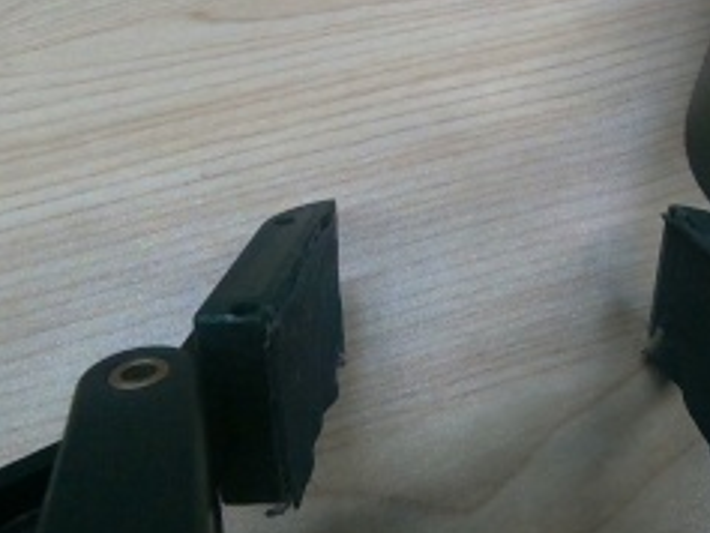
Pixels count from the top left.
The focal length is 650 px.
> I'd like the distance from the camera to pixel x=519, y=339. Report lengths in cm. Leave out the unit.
12.0
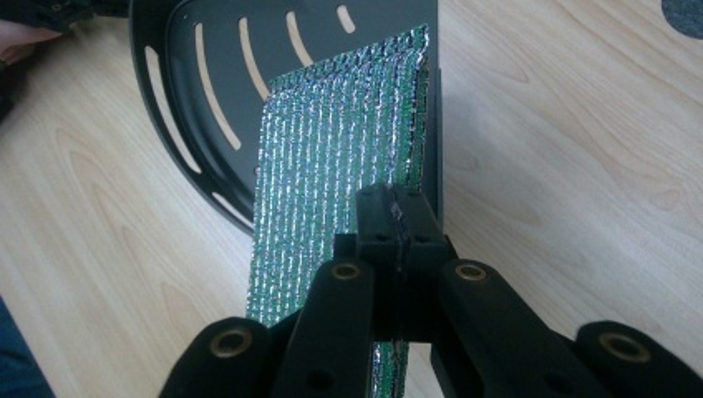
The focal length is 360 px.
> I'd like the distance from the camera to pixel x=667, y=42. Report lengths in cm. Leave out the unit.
21.8
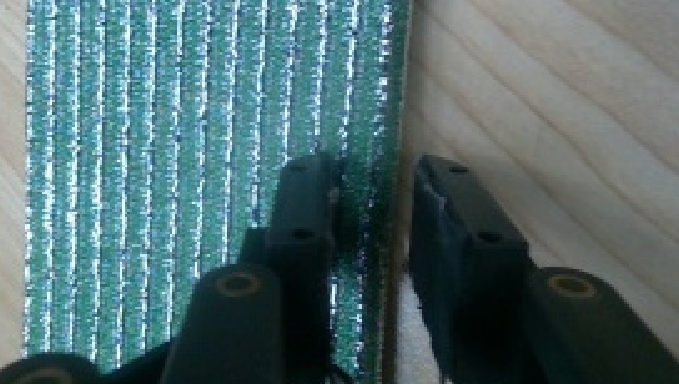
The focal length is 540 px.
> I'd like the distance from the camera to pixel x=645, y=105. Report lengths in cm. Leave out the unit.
10.4
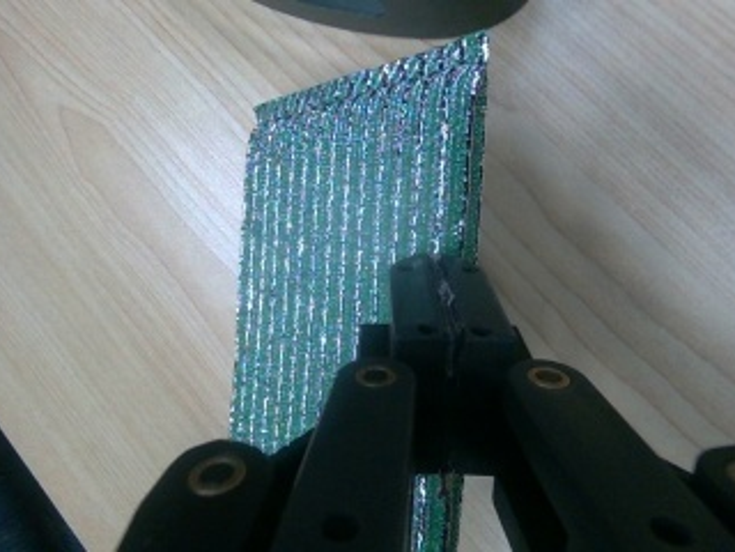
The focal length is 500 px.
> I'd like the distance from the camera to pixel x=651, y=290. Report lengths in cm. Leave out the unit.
16.1
